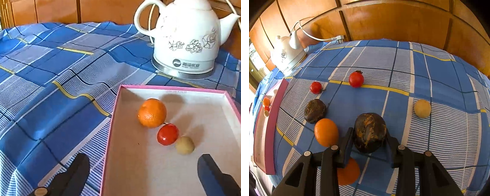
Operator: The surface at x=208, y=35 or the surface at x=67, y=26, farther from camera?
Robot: surface at x=67, y=26
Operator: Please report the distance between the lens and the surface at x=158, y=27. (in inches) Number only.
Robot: 14.2
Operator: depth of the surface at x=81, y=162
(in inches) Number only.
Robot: 3.7
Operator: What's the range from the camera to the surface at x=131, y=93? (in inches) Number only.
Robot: 11.8
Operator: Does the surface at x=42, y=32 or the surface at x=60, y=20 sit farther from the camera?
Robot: surface at x=60, y=20
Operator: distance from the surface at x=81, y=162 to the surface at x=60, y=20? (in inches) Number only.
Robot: 34.6
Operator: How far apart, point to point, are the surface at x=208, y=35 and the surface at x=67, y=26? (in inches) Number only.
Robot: 21.9
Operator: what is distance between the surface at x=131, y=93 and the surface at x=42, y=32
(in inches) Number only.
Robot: 21.8
